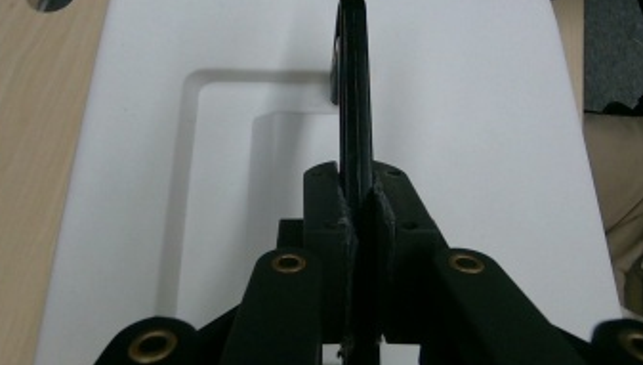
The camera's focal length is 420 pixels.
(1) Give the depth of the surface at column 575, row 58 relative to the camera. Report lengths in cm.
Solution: The depth is 38.6cm.
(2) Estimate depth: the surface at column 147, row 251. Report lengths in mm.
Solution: Roughly 120mm from the viewpoint.
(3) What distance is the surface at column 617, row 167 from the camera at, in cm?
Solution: Approximately 44.9cm.
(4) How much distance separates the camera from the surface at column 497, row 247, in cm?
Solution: The camera is 13.6cm from the surface at column 497, row 247.
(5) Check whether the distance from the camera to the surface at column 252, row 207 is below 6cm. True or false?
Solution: false
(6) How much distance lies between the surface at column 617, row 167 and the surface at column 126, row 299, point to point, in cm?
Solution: The distance is about 50.4cm.
